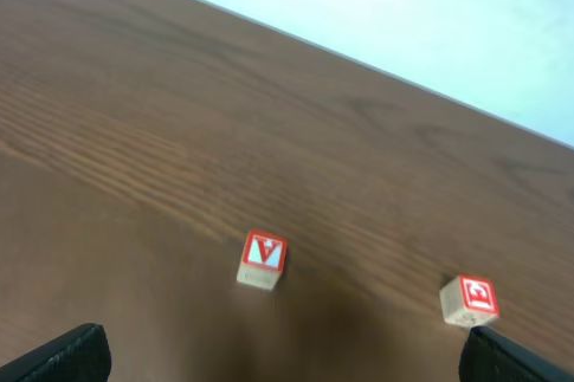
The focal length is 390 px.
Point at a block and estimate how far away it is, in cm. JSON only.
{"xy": [466, 293], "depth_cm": 30.5}
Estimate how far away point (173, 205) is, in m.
0.326
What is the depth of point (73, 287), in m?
0.267
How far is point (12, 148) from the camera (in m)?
0.322
